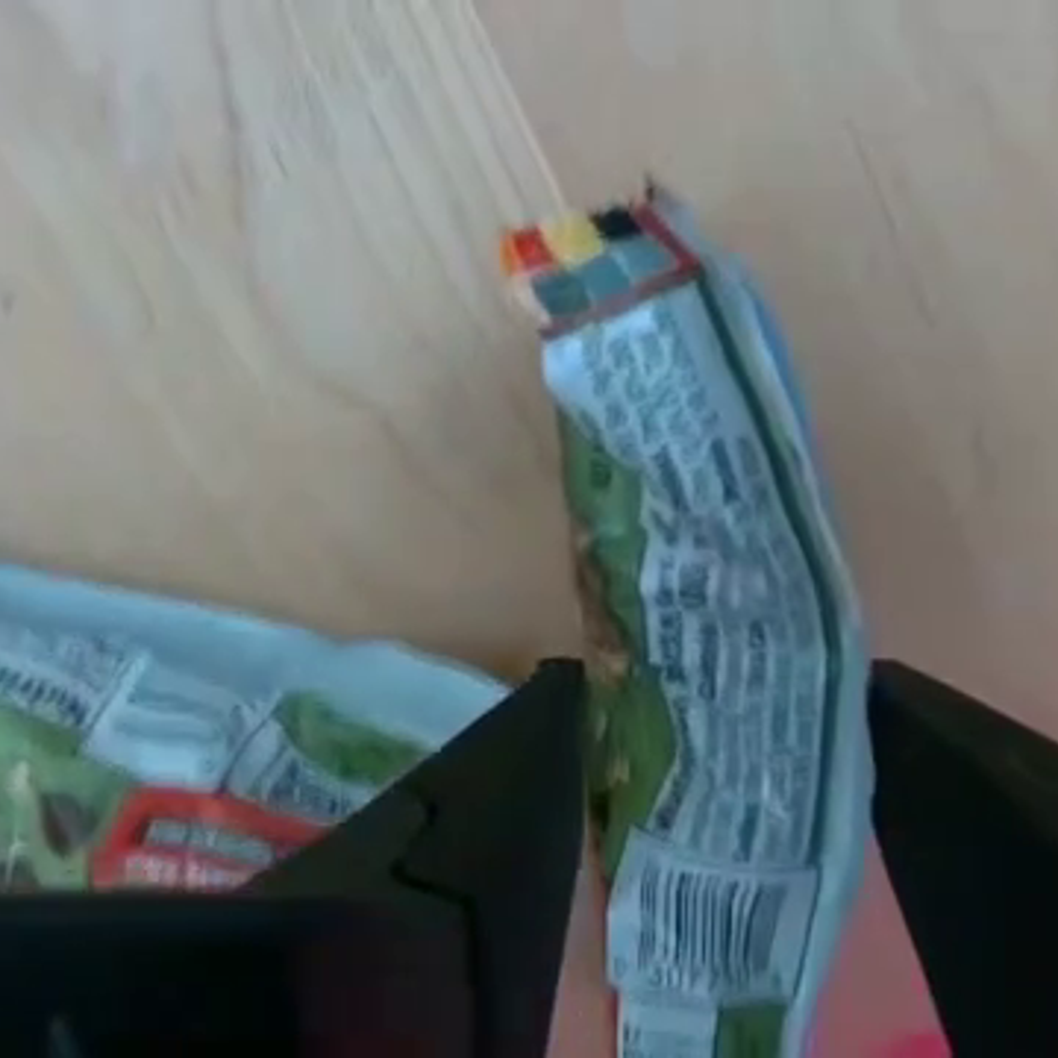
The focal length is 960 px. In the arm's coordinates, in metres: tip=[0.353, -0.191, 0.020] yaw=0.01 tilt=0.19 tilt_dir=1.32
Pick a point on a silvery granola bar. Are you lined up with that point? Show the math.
Silvery granola bar: pixel (703, 592)
Going straight down, the gripper lands at: (724, 694)
Offset right in the picture ≈ -0.004 m
Offset up in the picture ≈ 0.014 m
Picture right, in the arm's axes = (cos(yaw), sin(yaw)) = (cos(0.01), sin(0.01)) = (1.000, 0.010)
Picture up, in the arm's axes = (-sin(yaw), cos(yaw)) = (-0.010, 1.000)
Move = offset right × picture right + offset up × picture up = -0.004 × (1.000, 0.010) + 0.014 × (-0.010, 1.000) = (-0.004, 0.014) m
New position = tip + move = (0.353, -0.191) + (-0.004, 0.014) = (0.349, -0.177) m
Length of the move = √((-0.004)² + 0.014²) = 0.015 m
Lined up (within 0.02 m)? 0.015 < 0.02, so yes
